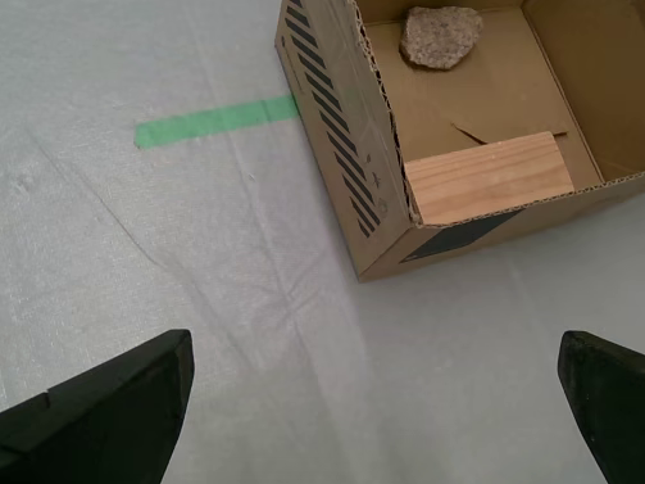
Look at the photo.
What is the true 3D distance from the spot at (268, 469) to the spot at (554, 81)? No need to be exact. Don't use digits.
thirty-seven centimetres
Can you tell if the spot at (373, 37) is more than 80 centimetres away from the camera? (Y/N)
N
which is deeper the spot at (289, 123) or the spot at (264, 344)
the spot at (289, 123)
